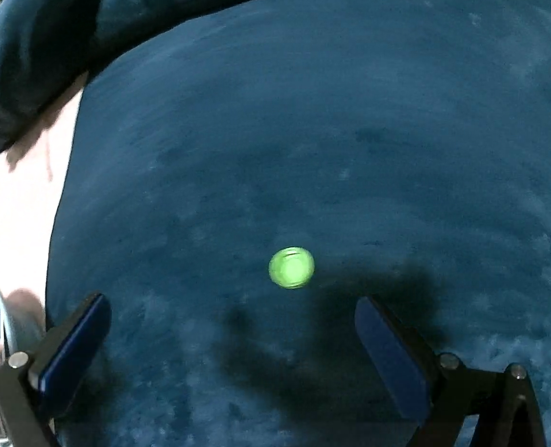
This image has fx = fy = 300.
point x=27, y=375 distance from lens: 5.1 cm
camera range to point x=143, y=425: 21.6 cm
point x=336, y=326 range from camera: 20.4 cm
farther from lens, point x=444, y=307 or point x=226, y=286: point x=226, y=286
